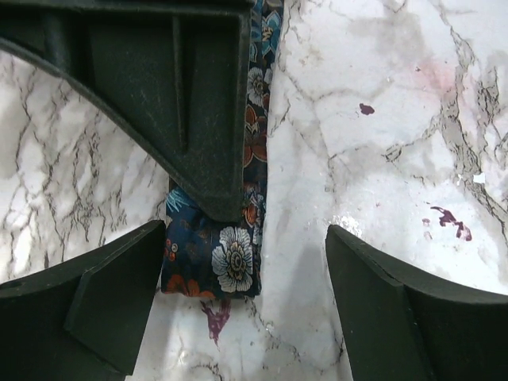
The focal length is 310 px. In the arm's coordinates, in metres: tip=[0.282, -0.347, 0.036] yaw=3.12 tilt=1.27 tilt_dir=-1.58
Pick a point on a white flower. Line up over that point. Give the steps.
White flower: pixel (232, 257)
Where the gripper would land: (242, 233)
Error right in the image ≈ -0.003 m
Error up in the image ≈ -0.015 m
Image right, in the arm's axes = (cos(yaw), sin(yaw)) = (cos(3.12), sin(3.12)) = (-1.000, 0.022)
Image up, in the arm's axes = (-sin(yaw), cos(yaw)) = (-0.022, -1.000)
Move = error right × image right + error up × image up = -0.003 × (-1.000, 0.022) + (-0.015) × (-0.022, -1.000) = (0.003, 0.015) m
New position = tip + move = (0.282, -0.347) + (0.003, 0.015) = (0.285, -0.332) m
Distance to move = √(0.003² + 0.015²) = 0.015 m
Already lined up (within 0.02 m)? 0.015 < 0.02, so yes
